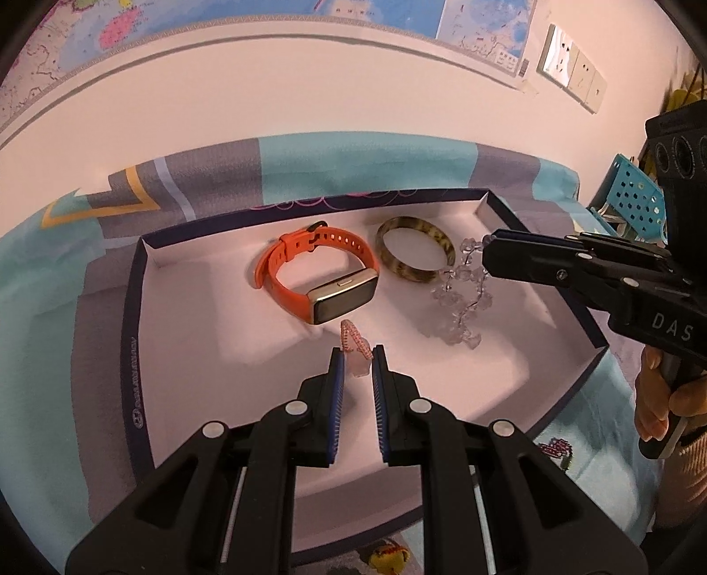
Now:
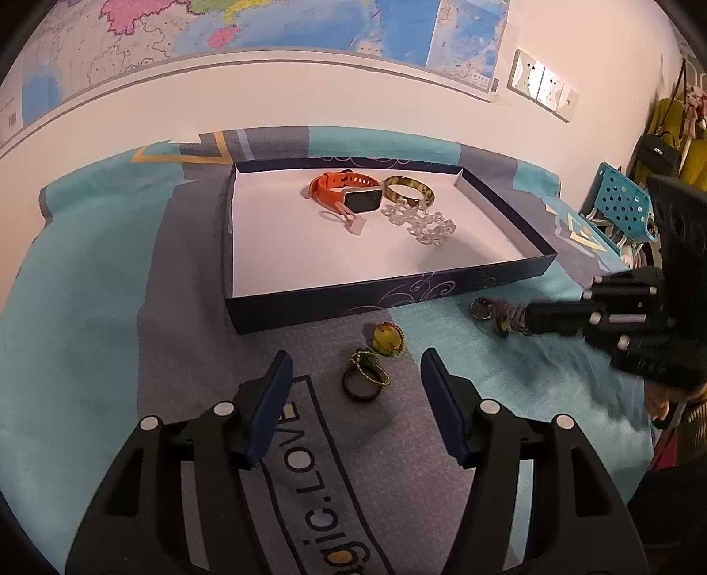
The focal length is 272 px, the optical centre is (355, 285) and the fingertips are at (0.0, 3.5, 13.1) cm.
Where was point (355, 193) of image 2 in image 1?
[331, 298]
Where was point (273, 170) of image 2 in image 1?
[202, 236]
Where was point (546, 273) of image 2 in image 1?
[597, 369]
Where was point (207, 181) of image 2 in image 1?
[123, 253]
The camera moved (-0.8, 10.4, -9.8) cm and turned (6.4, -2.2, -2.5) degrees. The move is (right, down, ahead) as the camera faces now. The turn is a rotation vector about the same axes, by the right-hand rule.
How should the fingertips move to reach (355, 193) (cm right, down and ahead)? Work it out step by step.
In image 1: (331, 298)
Lens distortion: small
Corrected for the turn = (331, 298) rotated by (-6.4, 2.2, 2.5) degrees = (340, 328)
Shift in y = 328 - 193 = 135 px
Pixels from centre = 328 - 285 = 43 px
Depth = (focal length × move down - pixels from centre × move ahead) / shift = (272 × 10.4 - 43 × (-9.8)) / 135 = (2828.8 - (-421.4)) / 135 = 3250.2 / 135 = 24.1 cm
Right of the camera ≈ -0.1 cm
Down from the camera ≈ -8.4 cm
From the fingertips = (right, down, depth) - fingertips = (-0.1, -8.4, 24.1) - (0.0, 3.5, 13.1) = (-0.1, -11.9, 11.0) cm
Is that point where the fingertips would close? no
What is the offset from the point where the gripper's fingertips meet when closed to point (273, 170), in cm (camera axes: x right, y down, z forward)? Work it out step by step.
In image 1: (202, 236)
Lens distortion: too large to triangulate
Estimated depth ≈ 26.1 cm
Right of the camera ≈ -8.8 cm
Down from the camera ≈ -12.3 cm
From the fingertips = (right, down, depth) - fingertips = (-8.8, -12.3, 26.1) - (0.0, 3.5, 13.1) = (-8.8, -15.8, 13.0) cm
Is that point where the fingertips would close? no
